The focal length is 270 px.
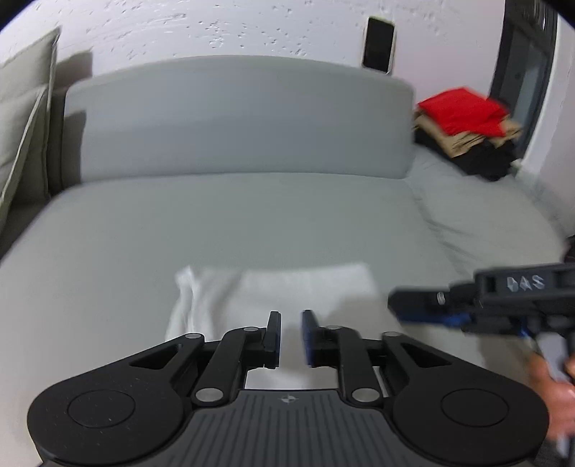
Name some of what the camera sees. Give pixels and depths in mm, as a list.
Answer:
- pale grey sofa seat [179,222]: 370 mm
- folded white cloth garment [273,291]: 291 mm

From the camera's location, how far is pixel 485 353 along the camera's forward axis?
230 mm

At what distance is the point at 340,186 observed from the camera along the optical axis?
49.3cm

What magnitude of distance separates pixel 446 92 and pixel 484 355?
0.651 metres

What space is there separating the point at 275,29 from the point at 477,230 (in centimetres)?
62.7

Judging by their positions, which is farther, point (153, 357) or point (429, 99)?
point (429, 99)

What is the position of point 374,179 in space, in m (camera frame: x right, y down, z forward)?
(0.183, -0.166, 0.541)

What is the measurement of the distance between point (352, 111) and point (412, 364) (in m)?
0.565

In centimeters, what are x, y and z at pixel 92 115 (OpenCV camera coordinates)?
(-45.9, -32.8, 43.1)

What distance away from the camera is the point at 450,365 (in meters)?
0.066

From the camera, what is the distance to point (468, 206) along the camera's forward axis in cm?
42.2

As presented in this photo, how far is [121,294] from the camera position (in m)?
0.260

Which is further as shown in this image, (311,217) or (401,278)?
(311,217)

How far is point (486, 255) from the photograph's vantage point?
35.0 centimetres

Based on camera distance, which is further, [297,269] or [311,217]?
[311,217]

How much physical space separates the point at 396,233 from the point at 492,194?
260mm

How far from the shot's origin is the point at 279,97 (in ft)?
1.579

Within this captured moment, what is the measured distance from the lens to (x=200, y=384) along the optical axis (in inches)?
2.54
